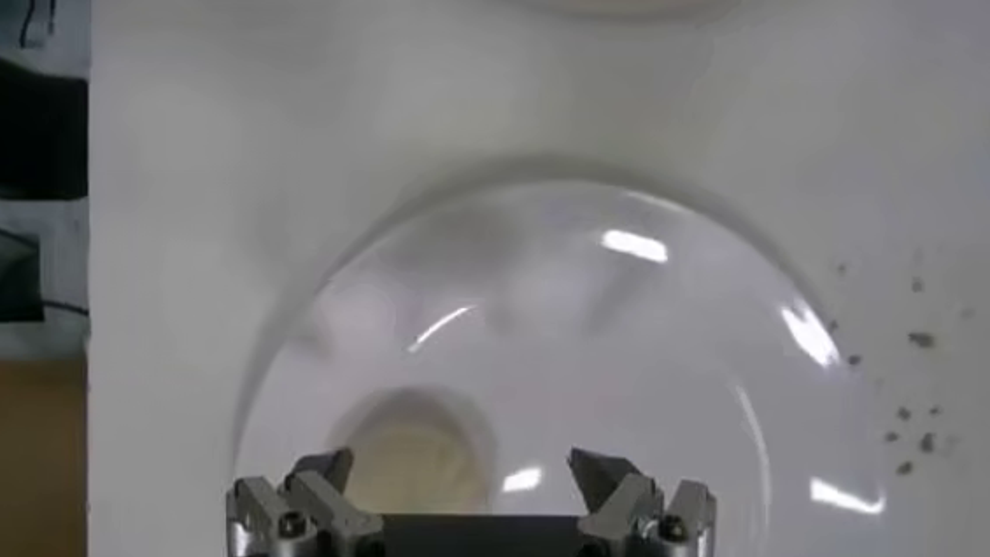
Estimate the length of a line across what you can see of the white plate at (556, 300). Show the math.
Physical size: about 30.9 cm
Edge pixels: (322, 288), (880, 487)
Apparent size = sqrt((880 - 322)^2 + (487 - 288)^2) = 592 px
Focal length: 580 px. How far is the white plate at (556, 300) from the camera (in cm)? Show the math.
Depth = focal length * physical size / apparent size = 580 * 30.9 / 592 = 30.3 cm
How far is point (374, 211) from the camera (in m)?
0.304
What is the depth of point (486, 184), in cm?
30.7
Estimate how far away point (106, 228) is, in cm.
30.0
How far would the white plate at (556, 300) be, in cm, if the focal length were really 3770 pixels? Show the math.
Depth = focal length * physical size / apparent size = 3770 * 30.9 / 592 = 196.8 cm
